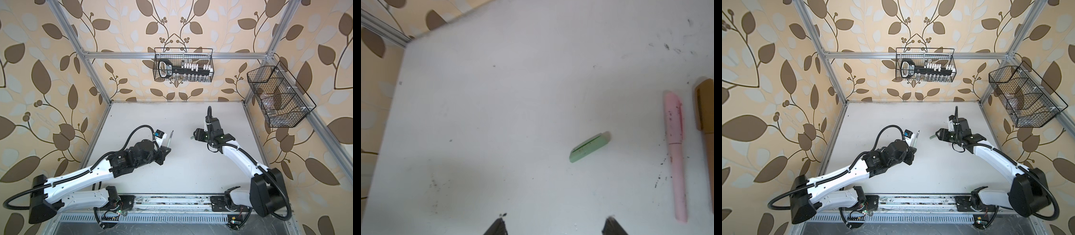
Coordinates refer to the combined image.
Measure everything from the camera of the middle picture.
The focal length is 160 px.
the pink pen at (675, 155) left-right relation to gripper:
right
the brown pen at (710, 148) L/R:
right
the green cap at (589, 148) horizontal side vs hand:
right
